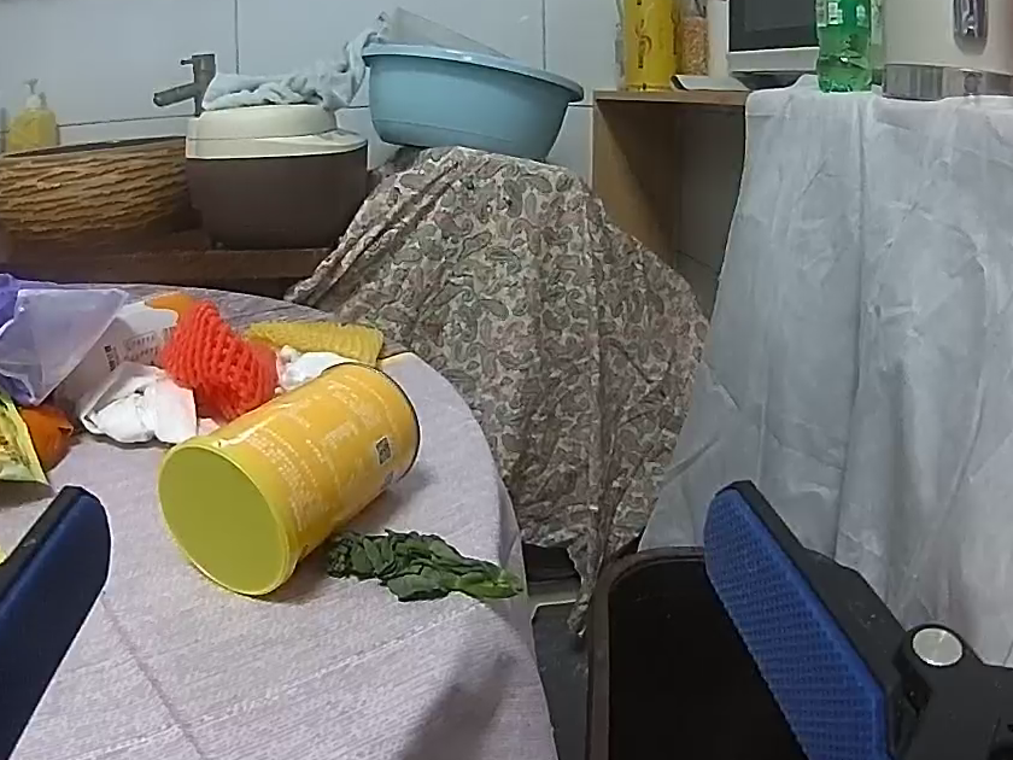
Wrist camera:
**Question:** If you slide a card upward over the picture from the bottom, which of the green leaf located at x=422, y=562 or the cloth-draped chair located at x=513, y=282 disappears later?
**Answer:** the cloth-draped chair

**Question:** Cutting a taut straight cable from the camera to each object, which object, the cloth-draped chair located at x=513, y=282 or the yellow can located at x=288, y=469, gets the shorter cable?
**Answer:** the yellow can

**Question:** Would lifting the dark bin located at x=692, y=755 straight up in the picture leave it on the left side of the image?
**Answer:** no

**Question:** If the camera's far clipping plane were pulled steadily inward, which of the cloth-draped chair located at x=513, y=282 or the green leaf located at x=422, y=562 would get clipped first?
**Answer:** the cloth-draped chair

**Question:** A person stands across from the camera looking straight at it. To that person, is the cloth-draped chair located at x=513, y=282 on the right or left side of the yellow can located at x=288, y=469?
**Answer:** left

